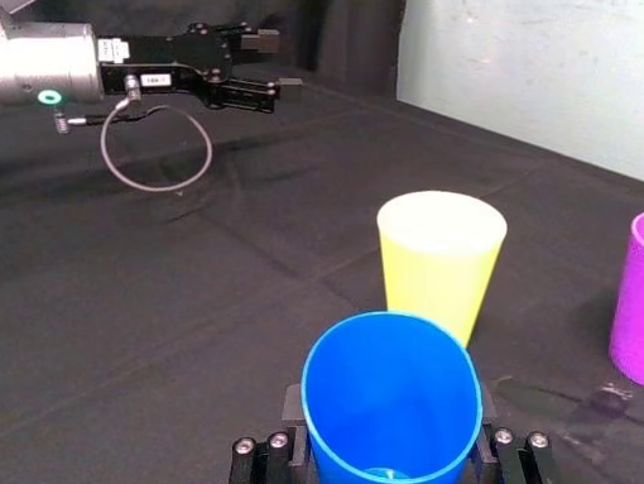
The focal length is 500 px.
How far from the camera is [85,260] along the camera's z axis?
375 mm

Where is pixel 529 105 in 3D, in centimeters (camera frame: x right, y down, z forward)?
(35.0, -23.0, 81.4)

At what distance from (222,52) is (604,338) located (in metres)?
0.343

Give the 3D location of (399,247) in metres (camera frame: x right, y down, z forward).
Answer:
(0.036, 0.002, 0.230)

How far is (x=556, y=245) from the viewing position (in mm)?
370

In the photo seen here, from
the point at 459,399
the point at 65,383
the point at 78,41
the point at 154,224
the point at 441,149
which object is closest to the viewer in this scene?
the point at 459,399

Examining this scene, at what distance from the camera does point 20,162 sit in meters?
0.535

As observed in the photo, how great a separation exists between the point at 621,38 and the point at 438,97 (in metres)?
0.364

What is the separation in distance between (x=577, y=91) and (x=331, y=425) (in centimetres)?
74.0

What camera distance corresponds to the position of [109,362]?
11.30 inches

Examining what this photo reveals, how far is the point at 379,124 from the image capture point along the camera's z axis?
2.004 ft

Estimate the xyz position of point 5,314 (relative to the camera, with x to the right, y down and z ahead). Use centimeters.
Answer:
(-20.1, 4.6, 32.7)

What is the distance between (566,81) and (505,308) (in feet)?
1.928

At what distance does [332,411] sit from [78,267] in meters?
0.261

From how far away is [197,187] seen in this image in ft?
1.555

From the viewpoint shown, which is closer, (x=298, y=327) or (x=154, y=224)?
(x=298, y=327)

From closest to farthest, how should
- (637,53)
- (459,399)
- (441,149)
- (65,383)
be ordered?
(459,399)
(65,383)
(441,149)
(637,53)

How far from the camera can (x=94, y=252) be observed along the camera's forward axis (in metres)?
0.384

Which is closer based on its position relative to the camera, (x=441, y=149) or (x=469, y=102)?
(x=441, y=149)

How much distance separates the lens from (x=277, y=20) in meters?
0.848

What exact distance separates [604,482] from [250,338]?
0.195 m

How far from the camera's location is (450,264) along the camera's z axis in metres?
0.221

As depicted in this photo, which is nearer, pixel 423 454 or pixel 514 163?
pixel 423 454
